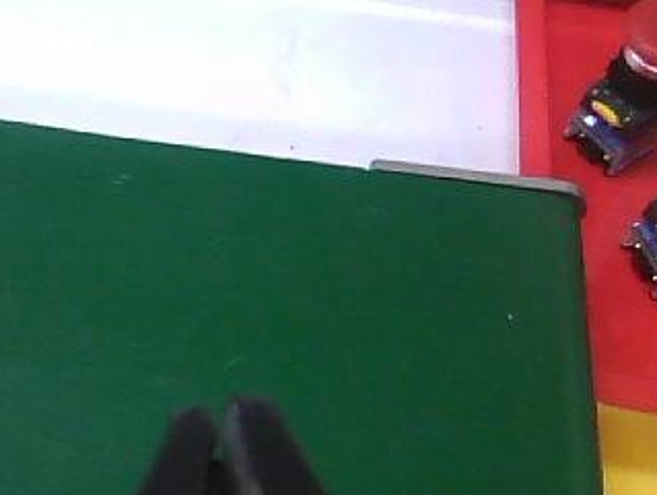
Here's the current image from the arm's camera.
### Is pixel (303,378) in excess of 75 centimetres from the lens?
no

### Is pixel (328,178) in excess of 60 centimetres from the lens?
no

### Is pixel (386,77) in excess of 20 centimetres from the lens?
yes

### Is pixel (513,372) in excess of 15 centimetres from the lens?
yes

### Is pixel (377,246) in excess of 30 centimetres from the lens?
yes

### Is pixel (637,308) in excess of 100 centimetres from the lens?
no

